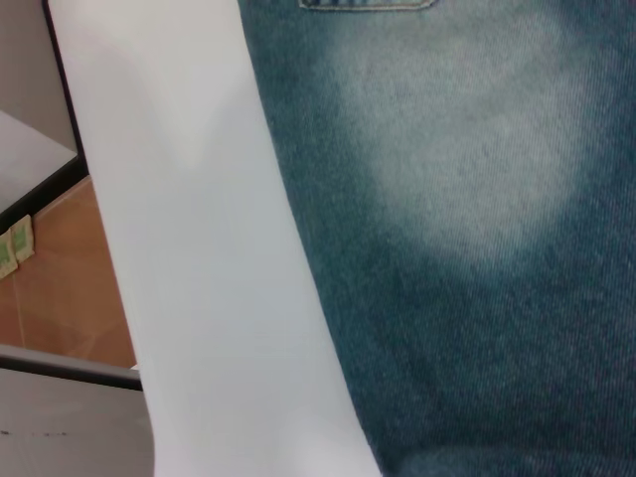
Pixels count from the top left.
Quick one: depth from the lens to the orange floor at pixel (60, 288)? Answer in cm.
Looks like 144.0 cm.
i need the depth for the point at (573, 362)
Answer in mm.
About 200 mm.
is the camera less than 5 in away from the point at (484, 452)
no
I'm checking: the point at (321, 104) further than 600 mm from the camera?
no
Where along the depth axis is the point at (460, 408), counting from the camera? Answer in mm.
Its depth is about 209 mm.
